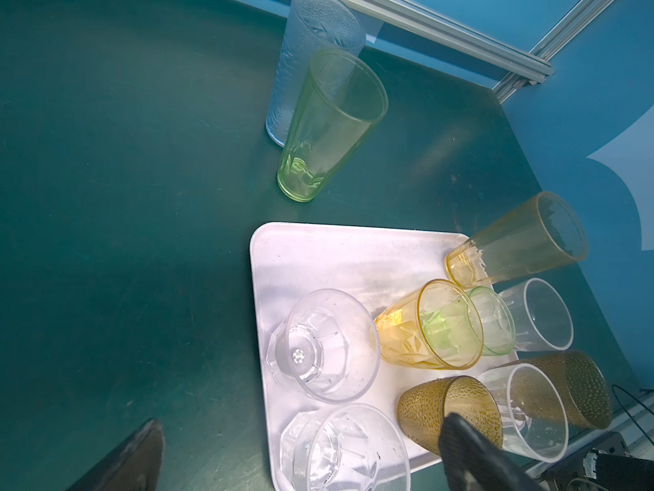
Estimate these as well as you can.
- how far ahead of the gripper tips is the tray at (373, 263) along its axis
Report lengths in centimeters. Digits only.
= 26.9
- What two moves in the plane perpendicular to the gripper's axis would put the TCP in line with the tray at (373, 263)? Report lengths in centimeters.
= right: 10.1; down: 7.0
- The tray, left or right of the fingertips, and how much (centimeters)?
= right: 10.1
